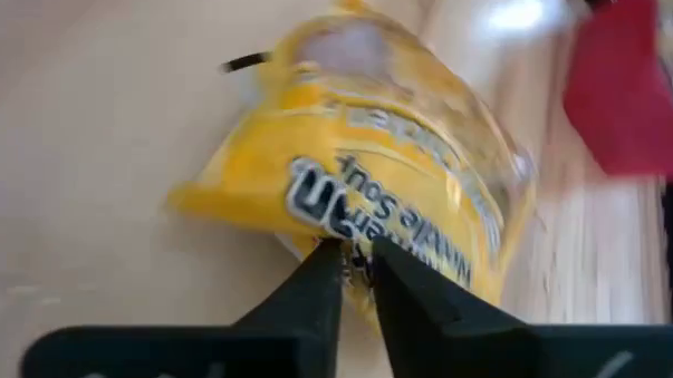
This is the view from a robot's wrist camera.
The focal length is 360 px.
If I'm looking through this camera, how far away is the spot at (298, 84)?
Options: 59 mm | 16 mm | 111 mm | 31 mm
111 mm
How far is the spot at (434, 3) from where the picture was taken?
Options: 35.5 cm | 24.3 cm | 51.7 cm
24.3 cm
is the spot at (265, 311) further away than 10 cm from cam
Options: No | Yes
No
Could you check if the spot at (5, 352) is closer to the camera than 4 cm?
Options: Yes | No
No
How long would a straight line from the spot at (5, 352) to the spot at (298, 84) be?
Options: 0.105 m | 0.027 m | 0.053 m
0.105 m
